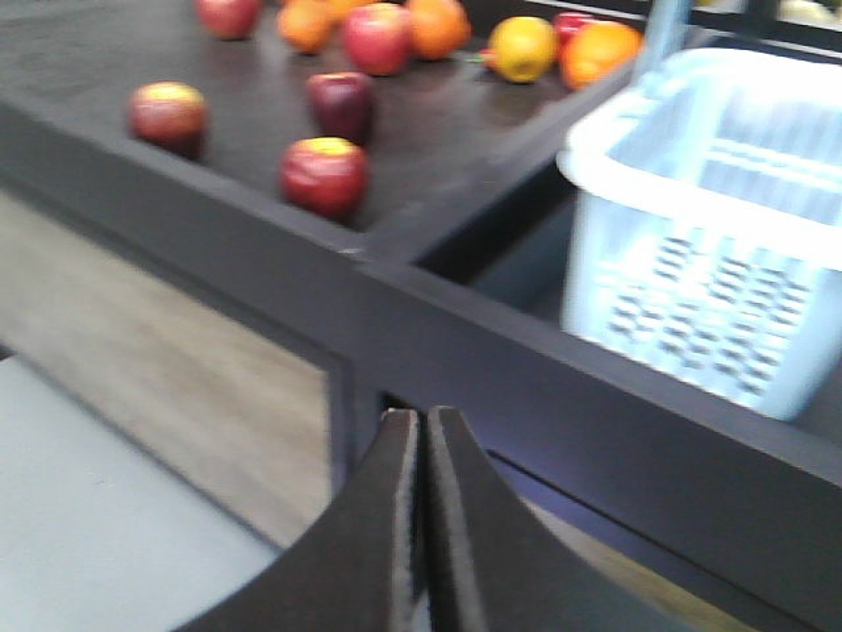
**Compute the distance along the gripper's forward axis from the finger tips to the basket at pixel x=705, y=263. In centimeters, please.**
Around 24.5 cm forward.

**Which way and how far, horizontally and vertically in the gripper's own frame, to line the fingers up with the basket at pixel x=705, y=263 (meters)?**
Go 0.162 m right and 0.046 m down.

